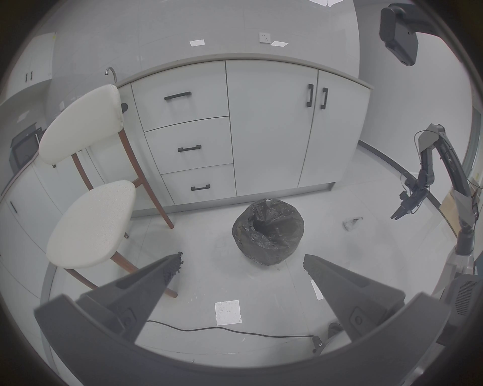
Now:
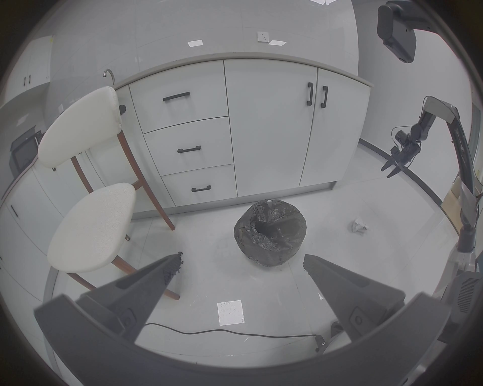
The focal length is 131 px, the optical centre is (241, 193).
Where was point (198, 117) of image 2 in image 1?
[198, 116]
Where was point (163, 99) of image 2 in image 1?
[164, 98]
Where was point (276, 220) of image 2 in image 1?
[274, 219]
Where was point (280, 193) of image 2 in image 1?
[279, 193]
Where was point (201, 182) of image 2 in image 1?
[201, 181]
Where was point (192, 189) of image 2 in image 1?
[192, 188]
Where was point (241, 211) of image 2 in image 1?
[239, 211]
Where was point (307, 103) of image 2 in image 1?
[307, 105]
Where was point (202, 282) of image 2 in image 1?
[200, 280]
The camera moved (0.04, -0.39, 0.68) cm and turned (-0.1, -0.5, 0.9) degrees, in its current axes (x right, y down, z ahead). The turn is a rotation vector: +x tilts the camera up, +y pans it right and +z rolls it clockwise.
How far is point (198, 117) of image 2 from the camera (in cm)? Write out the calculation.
Match in image 1: (198, 116)
Lens distortion: too large to triangulate
Estimated depth ≈ 45.7 cm
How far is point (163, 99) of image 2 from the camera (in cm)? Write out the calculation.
Match in image 1: (164, 98)
Lens distortion: too large to triangulate
Estimated depth ≈ 37.1 cm
